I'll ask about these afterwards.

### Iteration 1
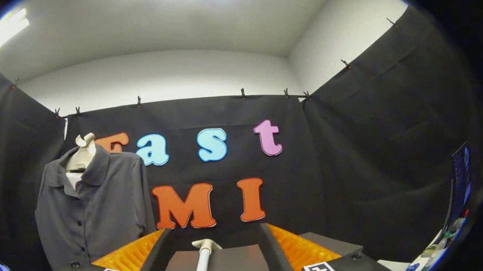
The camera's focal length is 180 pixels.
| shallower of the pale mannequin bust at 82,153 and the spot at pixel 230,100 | pale mannequin bust at 82,153 |
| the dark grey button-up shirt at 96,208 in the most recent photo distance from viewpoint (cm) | 35 |

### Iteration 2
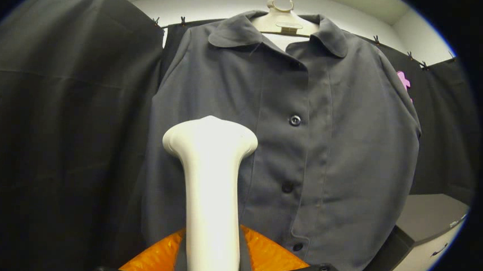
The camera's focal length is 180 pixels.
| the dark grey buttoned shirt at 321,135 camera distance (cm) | 23 |
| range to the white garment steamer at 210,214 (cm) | 11 |
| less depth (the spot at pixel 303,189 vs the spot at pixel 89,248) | spot at pixel 303,189 |
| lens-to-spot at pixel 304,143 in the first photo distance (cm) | 146 |

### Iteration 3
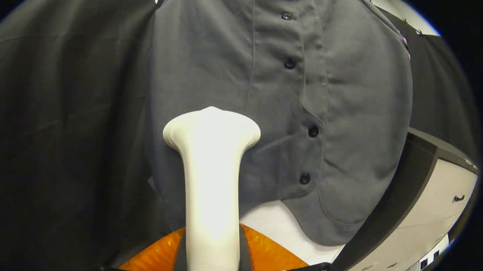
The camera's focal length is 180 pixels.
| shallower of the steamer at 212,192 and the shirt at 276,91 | steamer |
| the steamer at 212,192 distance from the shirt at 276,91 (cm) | 17 |

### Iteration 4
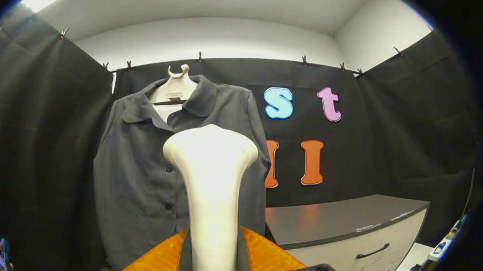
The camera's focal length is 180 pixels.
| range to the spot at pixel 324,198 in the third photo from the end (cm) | 21 |
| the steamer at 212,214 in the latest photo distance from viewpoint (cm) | 11 |
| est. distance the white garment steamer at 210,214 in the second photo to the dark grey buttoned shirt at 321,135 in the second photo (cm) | 18 |
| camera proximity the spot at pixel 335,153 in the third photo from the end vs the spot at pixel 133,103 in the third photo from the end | spot at pixel 335,153 in the third photo from the end |
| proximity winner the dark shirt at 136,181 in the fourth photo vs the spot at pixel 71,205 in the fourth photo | dark shirt at 136,181 in the fourth photo |
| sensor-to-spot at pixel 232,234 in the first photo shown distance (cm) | 104 |
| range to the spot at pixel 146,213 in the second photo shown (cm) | 20 |
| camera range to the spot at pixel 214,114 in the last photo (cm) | 44 |
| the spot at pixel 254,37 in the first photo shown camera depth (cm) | 221 |
